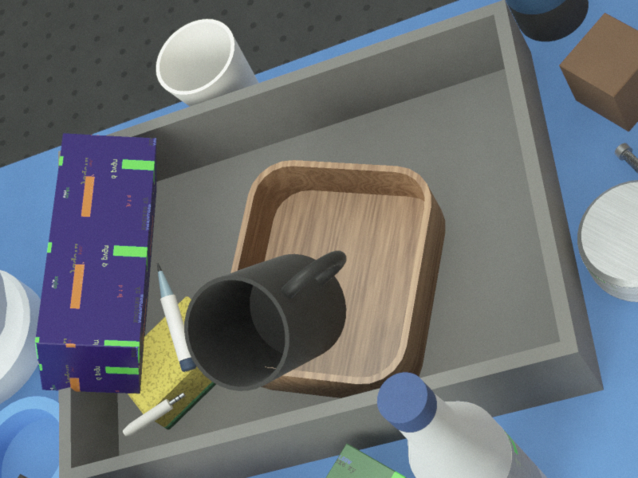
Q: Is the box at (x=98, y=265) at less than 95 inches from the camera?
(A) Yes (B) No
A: (A) Yes
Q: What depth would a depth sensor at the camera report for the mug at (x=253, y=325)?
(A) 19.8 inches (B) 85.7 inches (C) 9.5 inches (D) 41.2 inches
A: (D) 41.2 inches
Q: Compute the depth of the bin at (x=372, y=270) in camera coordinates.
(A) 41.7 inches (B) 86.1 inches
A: (A) 41.7 inches
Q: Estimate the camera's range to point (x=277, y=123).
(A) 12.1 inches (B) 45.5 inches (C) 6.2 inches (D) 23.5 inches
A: (B) 45.5 inches
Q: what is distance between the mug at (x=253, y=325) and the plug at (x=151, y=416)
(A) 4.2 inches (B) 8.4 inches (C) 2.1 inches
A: (A) 4.2 inches
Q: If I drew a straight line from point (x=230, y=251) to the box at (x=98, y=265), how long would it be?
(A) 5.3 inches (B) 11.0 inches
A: (A) 5.3 inches
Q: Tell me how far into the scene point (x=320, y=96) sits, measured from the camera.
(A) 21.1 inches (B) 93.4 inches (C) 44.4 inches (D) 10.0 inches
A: (C) 44.4 inches
